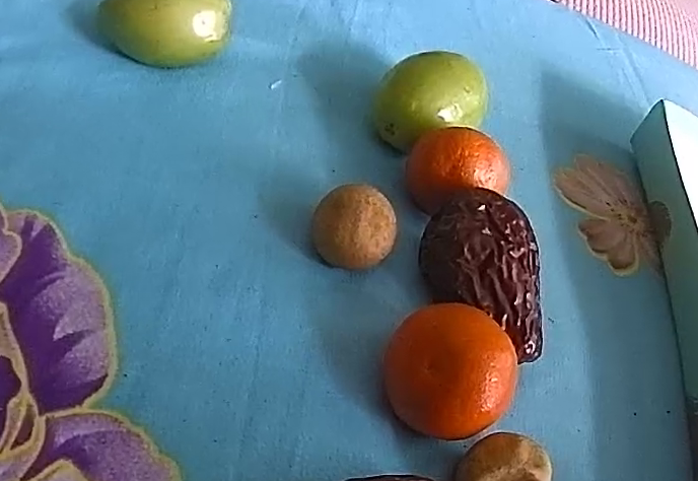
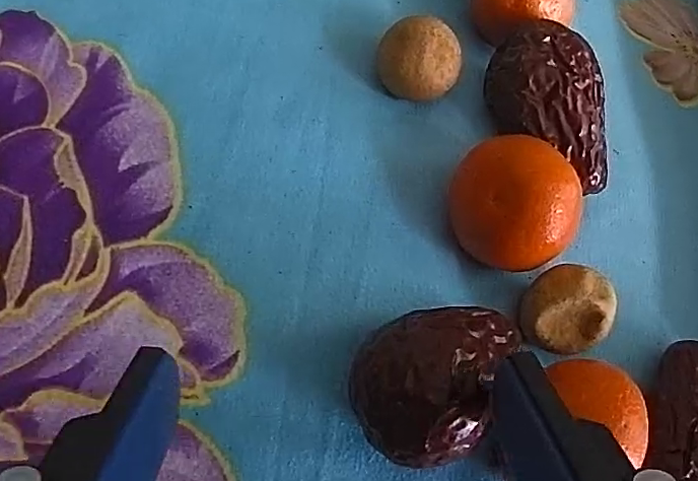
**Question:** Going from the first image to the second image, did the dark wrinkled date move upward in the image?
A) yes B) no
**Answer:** A

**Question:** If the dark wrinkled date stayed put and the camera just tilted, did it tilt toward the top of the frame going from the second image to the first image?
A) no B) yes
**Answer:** B

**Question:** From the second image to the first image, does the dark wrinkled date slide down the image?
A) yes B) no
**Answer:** A

